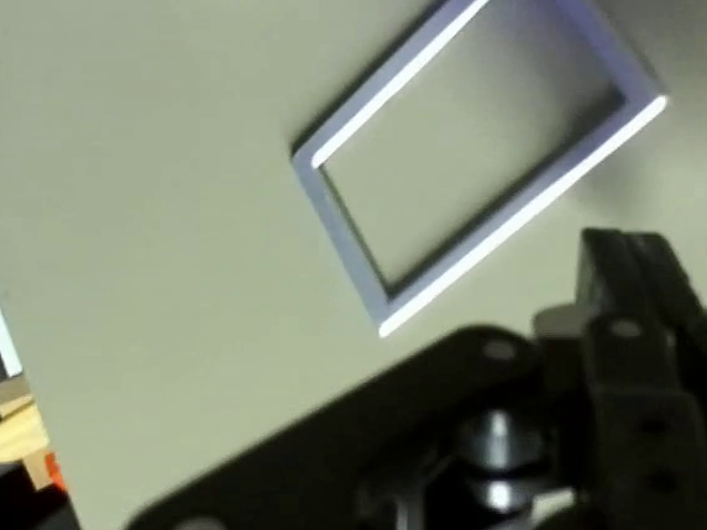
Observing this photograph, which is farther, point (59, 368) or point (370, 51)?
point (59, 368)

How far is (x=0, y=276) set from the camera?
35.1 cm

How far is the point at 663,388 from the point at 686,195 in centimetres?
9.4

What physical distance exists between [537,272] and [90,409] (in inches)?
6.87

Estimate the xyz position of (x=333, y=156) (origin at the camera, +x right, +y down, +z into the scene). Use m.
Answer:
(-0.005, -0.030, 0.247)

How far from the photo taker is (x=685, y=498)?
0.277 ft

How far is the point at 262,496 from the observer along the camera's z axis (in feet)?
0.310

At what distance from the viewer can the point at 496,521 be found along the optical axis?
12.2 cm

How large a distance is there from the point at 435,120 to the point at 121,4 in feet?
0.435

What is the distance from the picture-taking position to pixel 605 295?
0.459ft

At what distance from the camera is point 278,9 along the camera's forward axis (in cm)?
25.8

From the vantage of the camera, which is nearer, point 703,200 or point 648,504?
point 648,504

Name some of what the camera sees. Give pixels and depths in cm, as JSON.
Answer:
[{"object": "jutting beige metal drawer", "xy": [190, 158], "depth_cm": 28.3}]

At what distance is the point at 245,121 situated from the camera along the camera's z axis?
0.880ft

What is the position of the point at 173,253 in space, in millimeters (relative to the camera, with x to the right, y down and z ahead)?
(-55, -4, 289)

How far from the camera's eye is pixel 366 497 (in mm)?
97

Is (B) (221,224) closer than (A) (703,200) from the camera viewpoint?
No

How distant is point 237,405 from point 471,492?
0.509ft
